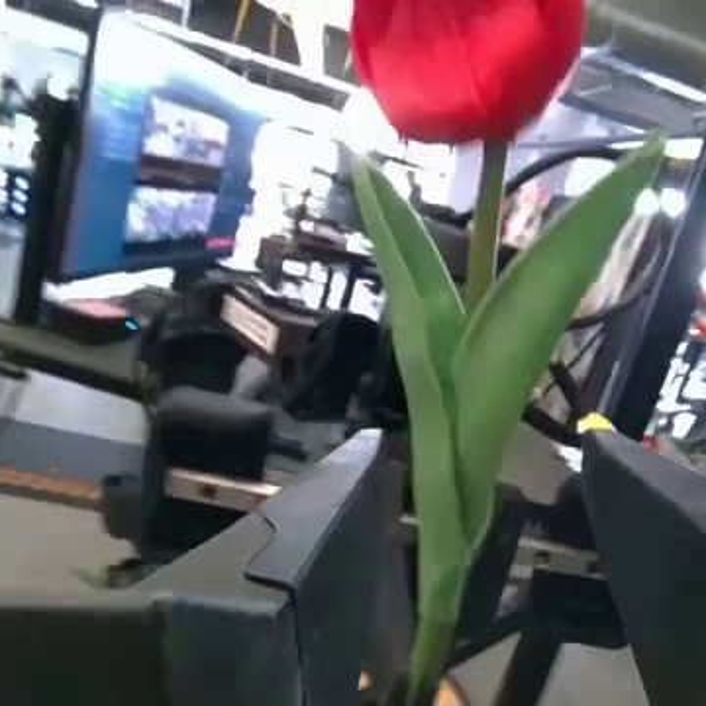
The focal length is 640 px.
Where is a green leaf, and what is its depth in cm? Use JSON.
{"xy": [522, 316], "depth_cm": 9.9}
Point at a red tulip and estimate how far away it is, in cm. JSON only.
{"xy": [459, 59], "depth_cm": 9.7}
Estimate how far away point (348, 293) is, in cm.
363.2
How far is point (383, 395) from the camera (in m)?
0.261
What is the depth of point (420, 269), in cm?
10.9
